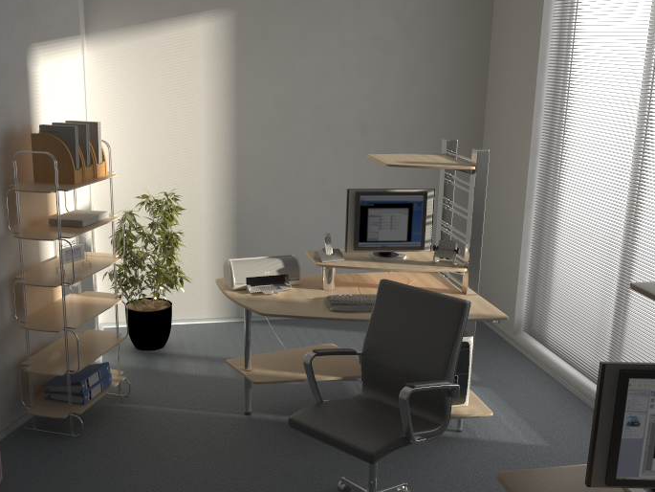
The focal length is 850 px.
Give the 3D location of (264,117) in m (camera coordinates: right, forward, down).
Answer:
(-0.47, 6.30, -0.95)

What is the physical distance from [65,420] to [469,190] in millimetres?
2675

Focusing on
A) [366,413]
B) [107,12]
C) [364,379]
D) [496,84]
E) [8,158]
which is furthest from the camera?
[496,84]

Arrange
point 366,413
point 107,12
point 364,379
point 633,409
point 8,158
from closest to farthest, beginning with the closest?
point 633,409
point 366,413
point 364,379
point 8,158
point 107,12

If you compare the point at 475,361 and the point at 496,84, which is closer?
the point at 475,361

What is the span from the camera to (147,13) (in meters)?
5.94

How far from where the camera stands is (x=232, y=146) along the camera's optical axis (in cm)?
629

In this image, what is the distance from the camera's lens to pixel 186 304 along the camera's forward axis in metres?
6.50

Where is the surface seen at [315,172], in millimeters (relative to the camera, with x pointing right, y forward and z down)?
(-97, 6488, -556)

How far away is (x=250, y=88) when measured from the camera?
20.4 ft

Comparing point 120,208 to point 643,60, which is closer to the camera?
point 643,60

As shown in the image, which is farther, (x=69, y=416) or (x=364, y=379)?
(x=69, y=416)

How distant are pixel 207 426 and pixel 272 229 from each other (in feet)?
6.86

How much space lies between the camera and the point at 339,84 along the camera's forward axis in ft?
20.9

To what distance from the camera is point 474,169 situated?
15.7 feet

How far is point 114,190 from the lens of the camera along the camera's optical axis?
20.2ft

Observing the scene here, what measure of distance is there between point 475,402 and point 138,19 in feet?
11.3

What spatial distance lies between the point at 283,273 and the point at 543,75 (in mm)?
2350

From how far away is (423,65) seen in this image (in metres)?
6.48

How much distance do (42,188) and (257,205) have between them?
7.57 feet

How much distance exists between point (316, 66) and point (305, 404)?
2.57 metres

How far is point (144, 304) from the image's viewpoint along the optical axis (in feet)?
18.9

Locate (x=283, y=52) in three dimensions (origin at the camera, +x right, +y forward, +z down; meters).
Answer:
(-0.32, 6.22, -1.41)
